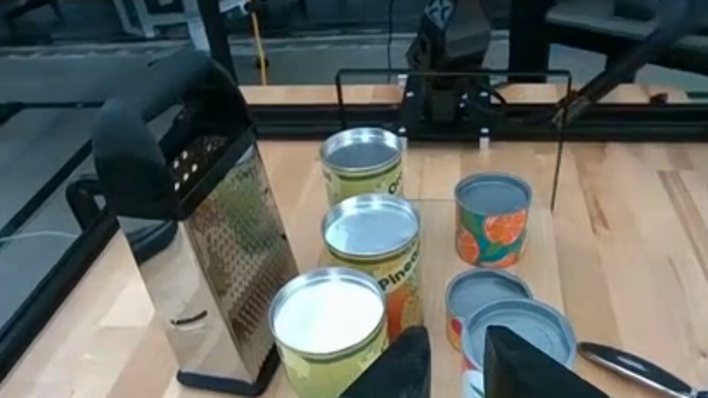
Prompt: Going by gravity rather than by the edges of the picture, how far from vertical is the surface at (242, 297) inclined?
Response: 3°

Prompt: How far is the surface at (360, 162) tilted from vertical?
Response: 86°

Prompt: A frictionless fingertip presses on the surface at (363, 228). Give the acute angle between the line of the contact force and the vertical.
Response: 3°

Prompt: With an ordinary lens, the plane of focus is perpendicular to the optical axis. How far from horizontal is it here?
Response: 55°

